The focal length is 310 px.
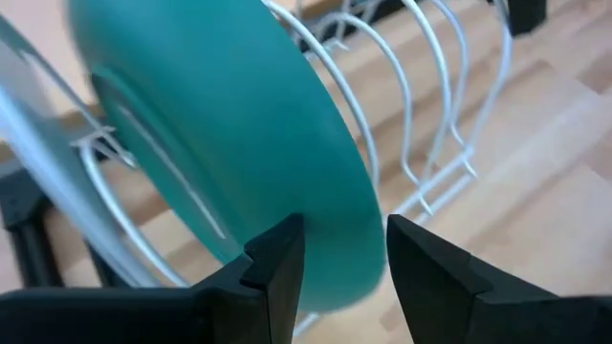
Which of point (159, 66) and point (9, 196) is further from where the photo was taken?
point (9, 196)

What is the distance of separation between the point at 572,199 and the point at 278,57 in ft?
1.264

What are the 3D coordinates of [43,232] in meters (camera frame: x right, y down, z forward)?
(-0.273, 0.059, 0.314)

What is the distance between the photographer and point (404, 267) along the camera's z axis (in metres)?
0.088

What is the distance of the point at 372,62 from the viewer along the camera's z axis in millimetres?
418

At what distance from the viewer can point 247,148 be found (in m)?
0.097

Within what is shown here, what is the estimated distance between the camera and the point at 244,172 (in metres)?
0.103

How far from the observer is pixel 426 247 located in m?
0.077

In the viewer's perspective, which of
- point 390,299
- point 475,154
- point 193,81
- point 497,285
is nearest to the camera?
point 497,285

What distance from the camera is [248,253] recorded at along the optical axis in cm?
7.4

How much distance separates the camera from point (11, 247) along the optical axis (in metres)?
0.306

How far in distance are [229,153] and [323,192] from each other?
0.033m

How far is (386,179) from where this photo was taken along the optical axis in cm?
33.8

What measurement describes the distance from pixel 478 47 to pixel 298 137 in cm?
45.6

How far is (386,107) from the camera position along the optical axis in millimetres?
383

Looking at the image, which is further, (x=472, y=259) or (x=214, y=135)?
(x=214, y=135)

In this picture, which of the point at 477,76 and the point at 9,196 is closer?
the point at 9,196

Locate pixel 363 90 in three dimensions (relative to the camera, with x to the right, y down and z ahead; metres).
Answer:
(0.070, -0.109, 0.395)

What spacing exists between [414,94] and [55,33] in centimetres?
51.0

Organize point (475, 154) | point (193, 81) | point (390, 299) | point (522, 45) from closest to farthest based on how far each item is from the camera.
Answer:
1. point (193, 81)
2. point (390, 299)
3. point (475, 154)
4. point (522, 45)

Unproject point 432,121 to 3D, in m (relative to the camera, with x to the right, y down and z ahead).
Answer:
(0.150, -0.065, 0.374)

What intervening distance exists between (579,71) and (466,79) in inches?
6.27

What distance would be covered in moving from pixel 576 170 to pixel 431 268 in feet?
1.270
